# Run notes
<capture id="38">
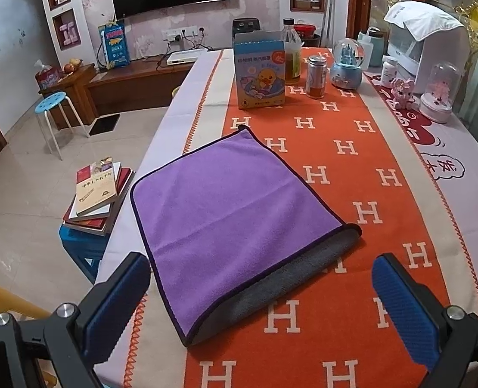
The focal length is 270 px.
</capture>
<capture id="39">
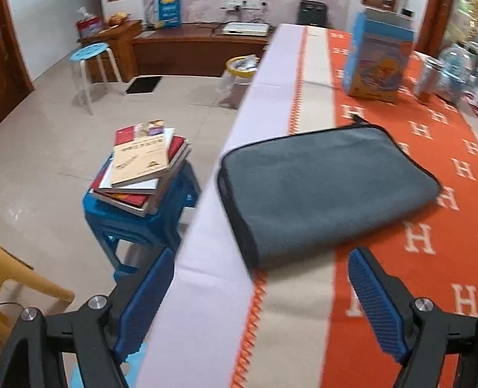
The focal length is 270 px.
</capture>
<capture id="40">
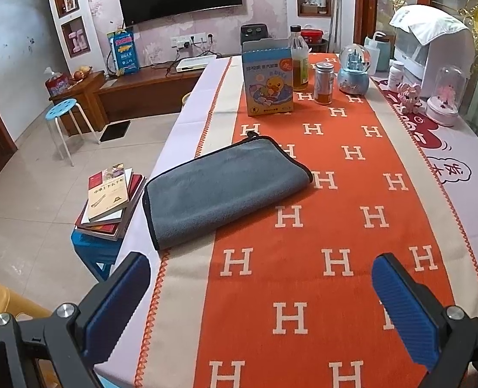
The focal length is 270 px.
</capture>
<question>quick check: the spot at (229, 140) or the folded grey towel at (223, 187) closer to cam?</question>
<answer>the folded grey towel at (223, 187)</answer>
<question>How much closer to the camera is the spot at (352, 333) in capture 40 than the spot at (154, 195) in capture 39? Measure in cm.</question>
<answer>33.3 centimetres</answer>
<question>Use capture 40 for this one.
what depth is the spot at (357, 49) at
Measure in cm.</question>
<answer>about 61.8 centimetres</answer>
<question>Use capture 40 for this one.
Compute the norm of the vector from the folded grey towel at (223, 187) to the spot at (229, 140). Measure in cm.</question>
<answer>about 16.6 centimetres</answer>
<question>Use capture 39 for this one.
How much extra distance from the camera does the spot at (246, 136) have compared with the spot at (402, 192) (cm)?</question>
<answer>about 10.3 centimetres</answer>
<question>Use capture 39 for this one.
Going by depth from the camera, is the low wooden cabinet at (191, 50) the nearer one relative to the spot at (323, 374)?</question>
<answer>no</answer>
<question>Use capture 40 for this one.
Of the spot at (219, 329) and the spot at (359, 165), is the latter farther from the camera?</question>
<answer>yes</answer>
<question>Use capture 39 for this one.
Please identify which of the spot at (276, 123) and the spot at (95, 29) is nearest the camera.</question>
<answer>the spot at (276, 123)</answer>
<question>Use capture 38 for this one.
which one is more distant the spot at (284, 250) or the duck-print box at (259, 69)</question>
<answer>the duck-print box at (259, 69)</answer>
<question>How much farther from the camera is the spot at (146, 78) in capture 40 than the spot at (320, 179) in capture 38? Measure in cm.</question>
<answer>159.1 centimetres</answer>
